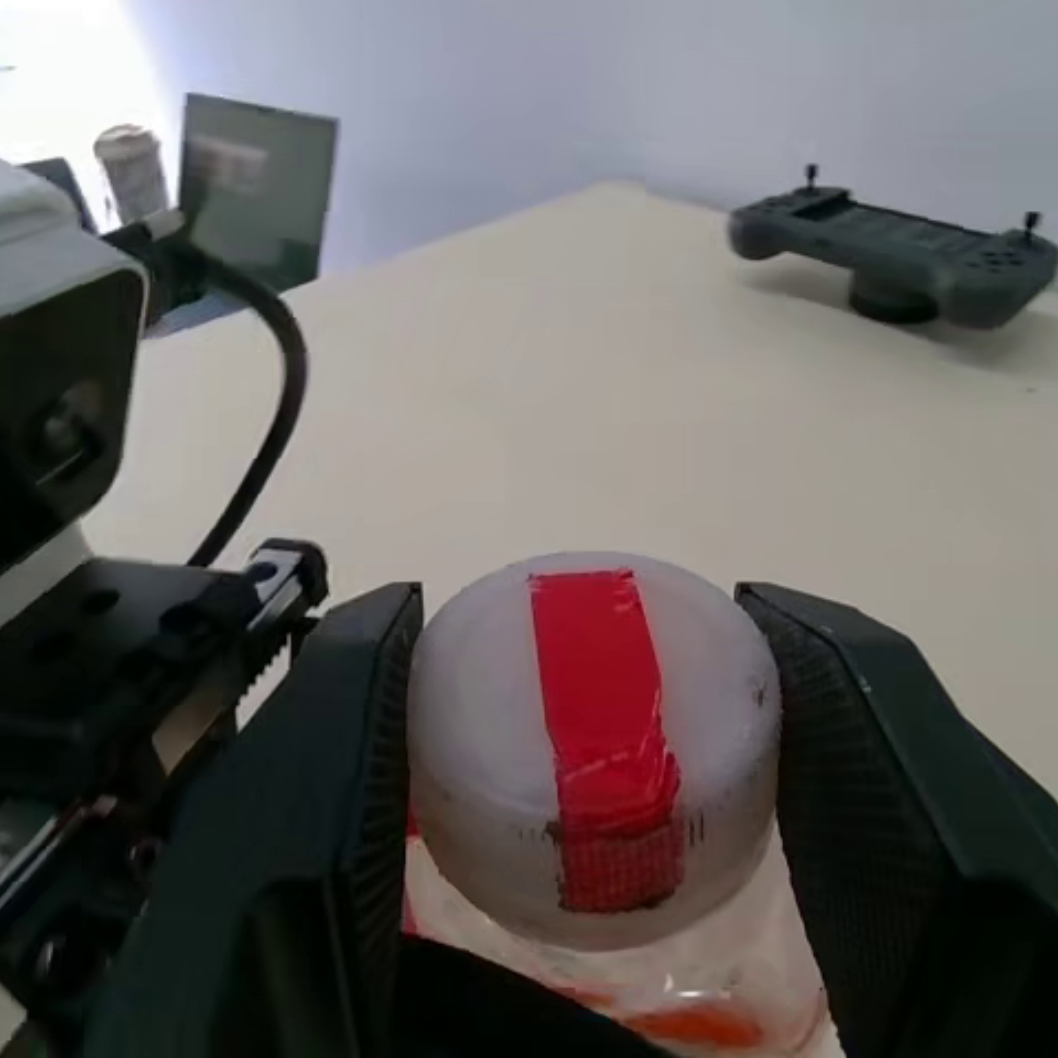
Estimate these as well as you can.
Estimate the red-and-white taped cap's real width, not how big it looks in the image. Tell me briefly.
The physical width of the red-and-white taped cap comes out to 0.034 m.

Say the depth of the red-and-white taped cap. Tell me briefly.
From where the picture was taken, the red-and-white taped cap is about 0.079 m away.

